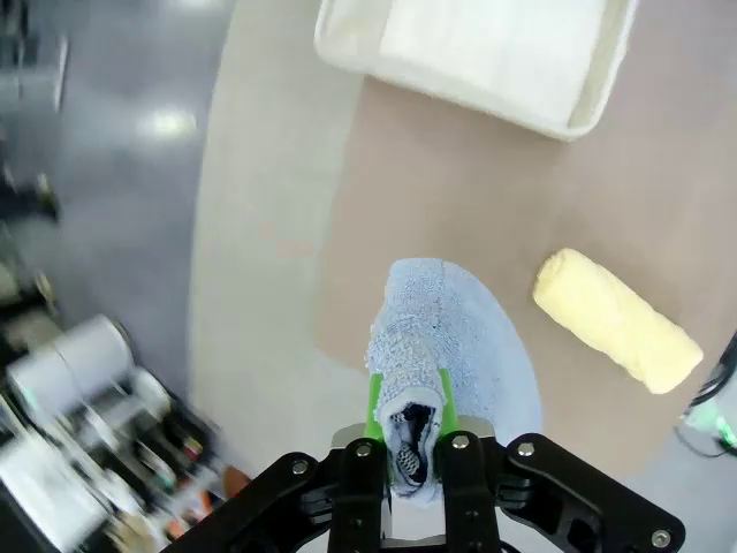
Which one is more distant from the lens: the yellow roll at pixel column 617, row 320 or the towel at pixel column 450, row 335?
the yellow roll

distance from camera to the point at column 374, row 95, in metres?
0.503 m

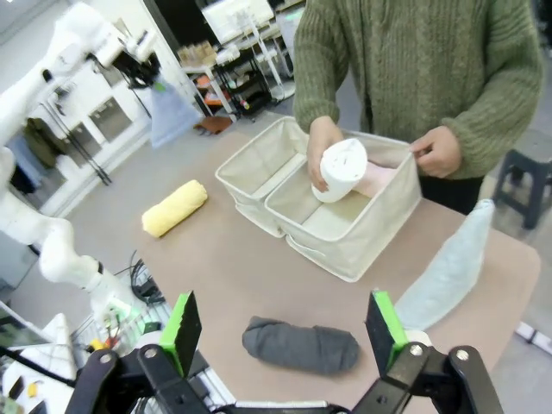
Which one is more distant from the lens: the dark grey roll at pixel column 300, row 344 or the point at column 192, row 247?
the point at column 192, row 247

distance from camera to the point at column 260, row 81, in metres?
3.270 m

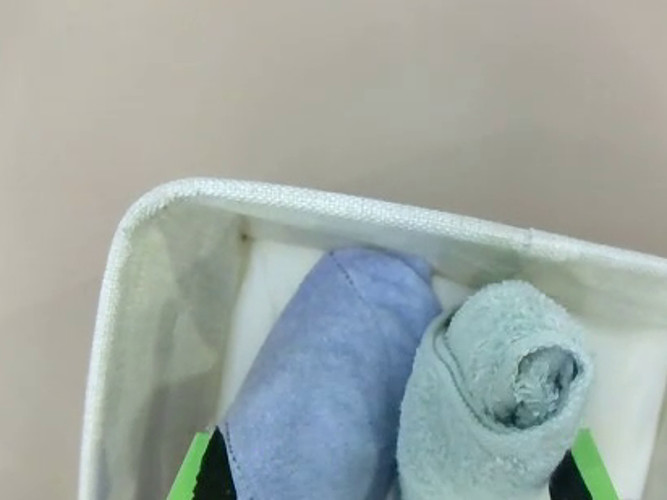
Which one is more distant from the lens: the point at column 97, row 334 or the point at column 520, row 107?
the point at column 520, row 107

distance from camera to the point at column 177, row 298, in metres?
0.245 m

